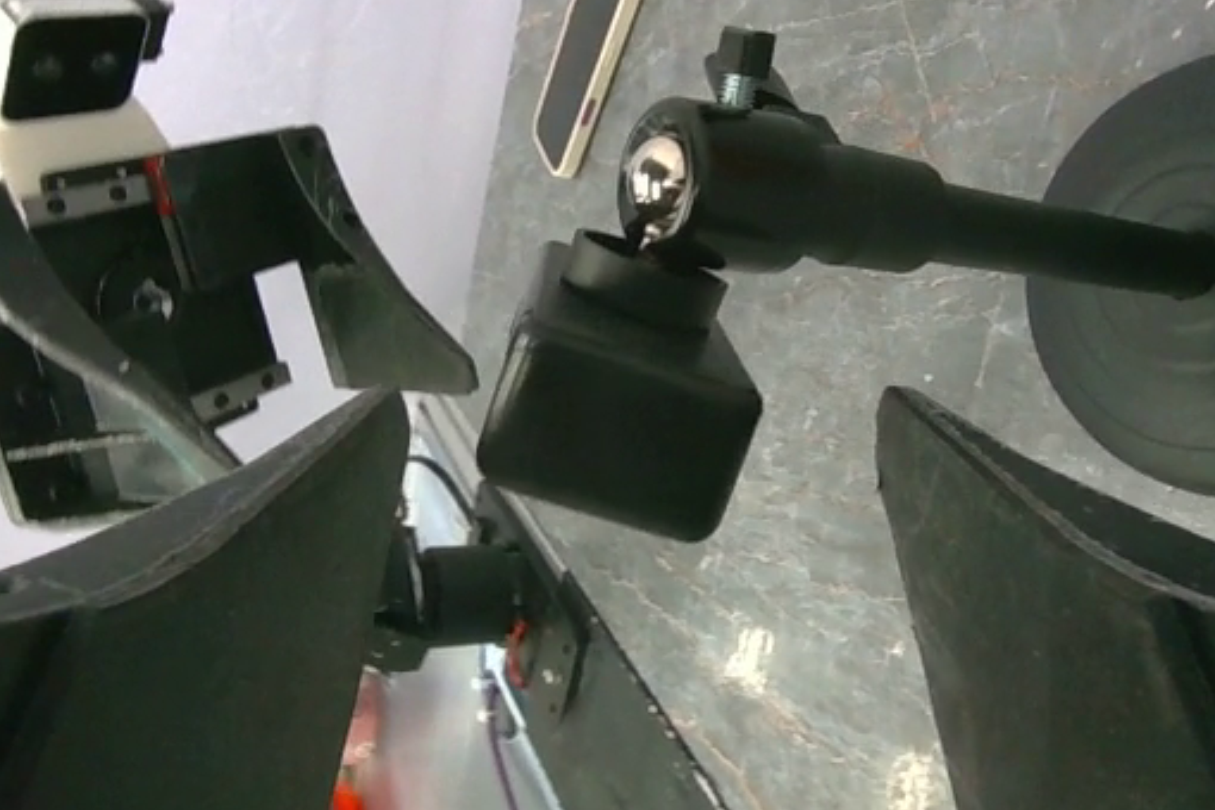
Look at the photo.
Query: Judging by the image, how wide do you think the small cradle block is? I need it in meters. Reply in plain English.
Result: Close to 0.04 m.
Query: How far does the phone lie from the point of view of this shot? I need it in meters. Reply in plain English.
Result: I'd estimate 0.59 m.
